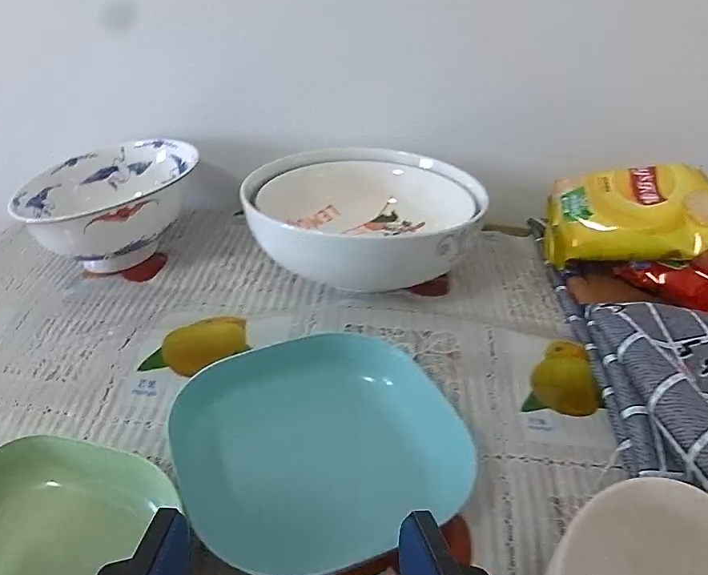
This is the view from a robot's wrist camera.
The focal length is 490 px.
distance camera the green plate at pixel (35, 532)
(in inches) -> Roughly 7.5 in from the viewpoint.
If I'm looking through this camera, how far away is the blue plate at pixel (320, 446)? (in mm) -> Looks like 256 mm.
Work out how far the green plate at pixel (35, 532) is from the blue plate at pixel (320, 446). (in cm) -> They're about 16.3 cm apart.
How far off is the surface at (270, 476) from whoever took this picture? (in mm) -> Close to 238 mm.
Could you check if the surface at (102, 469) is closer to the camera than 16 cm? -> No
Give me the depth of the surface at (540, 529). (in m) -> Roughly 0.221 m.
